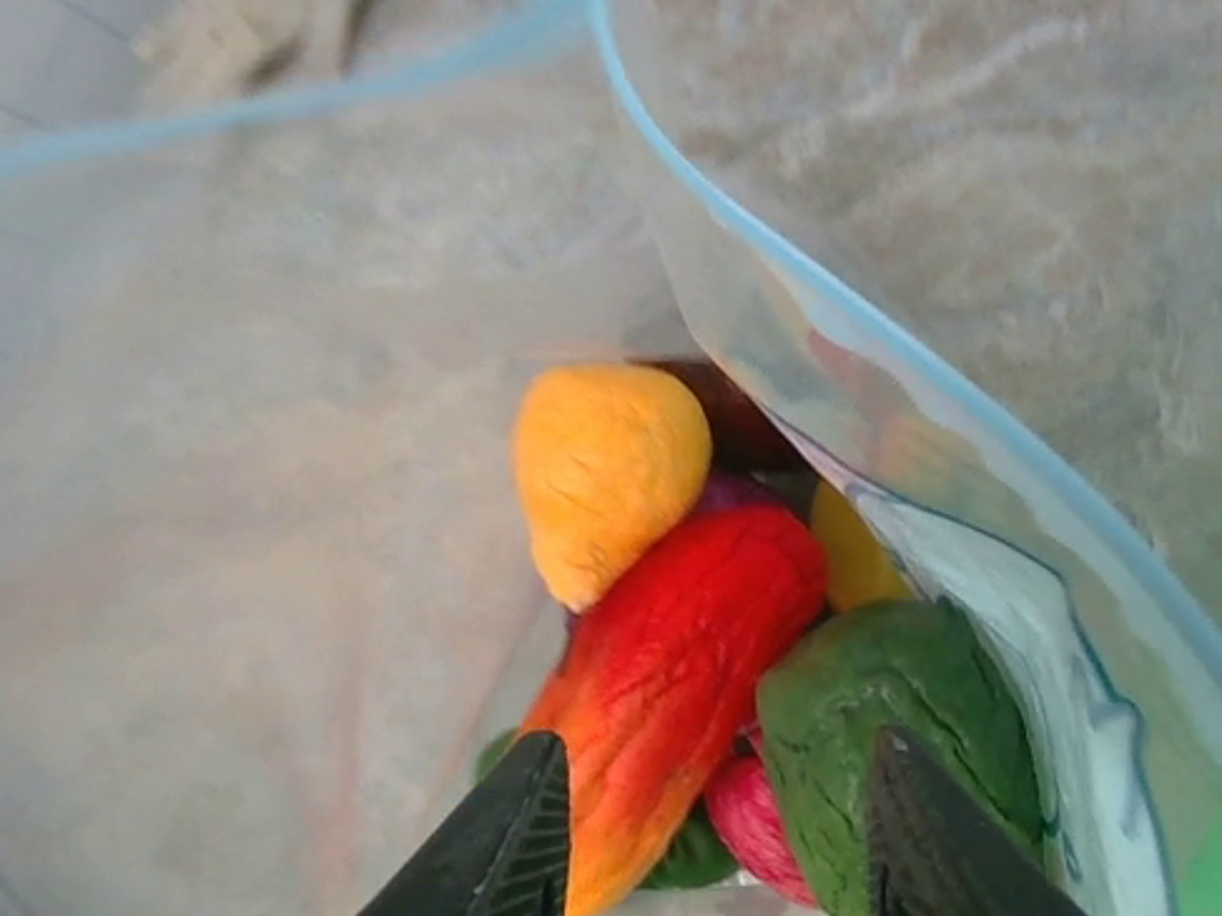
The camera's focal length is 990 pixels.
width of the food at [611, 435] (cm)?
5.3 centimetres.
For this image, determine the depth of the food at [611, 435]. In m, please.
0.248 metres.
